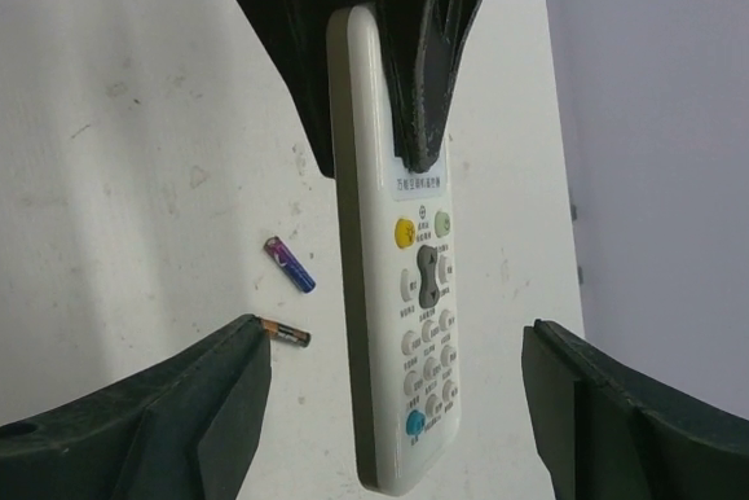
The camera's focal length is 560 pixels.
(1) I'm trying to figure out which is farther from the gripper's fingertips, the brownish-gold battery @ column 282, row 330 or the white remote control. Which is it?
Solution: the brownish-gold battery
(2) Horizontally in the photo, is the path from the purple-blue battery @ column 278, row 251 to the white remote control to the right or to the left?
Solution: right
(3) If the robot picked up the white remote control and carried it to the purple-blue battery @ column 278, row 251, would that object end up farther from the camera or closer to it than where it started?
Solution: farther
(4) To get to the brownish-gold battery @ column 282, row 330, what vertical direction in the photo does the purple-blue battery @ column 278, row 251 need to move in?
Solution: down
